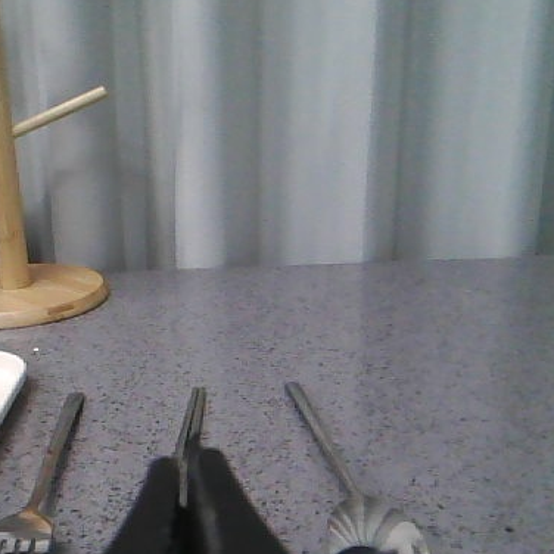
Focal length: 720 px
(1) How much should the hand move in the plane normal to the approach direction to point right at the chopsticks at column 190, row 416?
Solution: Right: 0.1 in, then down: 4.7 in
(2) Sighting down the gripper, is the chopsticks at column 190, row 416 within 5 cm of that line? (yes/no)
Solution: No
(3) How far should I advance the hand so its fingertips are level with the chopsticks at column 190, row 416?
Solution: 9.7 in
